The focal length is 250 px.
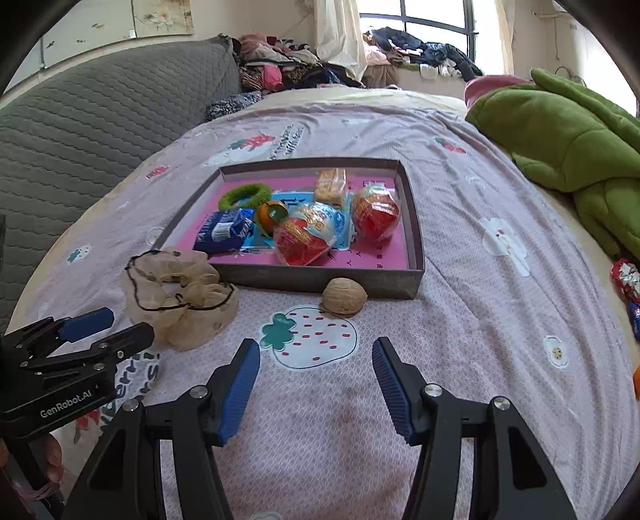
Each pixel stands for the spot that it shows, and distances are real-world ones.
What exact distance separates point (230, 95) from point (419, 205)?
152.6cm

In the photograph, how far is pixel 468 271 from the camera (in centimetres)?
21.2

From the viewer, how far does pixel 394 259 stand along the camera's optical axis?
230mm

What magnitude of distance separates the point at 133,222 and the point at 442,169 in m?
0.55

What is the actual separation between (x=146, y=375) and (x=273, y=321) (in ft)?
0.44

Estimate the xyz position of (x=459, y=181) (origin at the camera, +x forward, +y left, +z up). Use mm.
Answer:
(321, -225, 156)

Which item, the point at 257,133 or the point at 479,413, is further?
the point at 257,133

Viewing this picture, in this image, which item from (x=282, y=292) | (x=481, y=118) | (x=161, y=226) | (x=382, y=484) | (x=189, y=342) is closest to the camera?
(x=382, y=484)

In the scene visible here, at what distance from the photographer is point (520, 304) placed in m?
0.17

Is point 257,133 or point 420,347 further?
point 257,133

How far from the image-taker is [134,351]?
12.3cm

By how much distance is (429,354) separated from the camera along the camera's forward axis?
6.53 inches

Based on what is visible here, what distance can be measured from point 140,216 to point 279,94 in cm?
131.6

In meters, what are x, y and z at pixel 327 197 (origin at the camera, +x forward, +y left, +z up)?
(0.272, -0.012, 0.095)

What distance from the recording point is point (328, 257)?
0.24 metres

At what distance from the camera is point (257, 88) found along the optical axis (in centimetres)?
125.2

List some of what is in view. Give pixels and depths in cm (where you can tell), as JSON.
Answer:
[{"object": "beige mesh drawstring bag", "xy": [180, 296]}, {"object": "walnut", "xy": [345, 297], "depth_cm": 18.6}, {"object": "shallow grey box", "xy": [320, 280], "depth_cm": 20.6}]

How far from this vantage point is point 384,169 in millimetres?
332
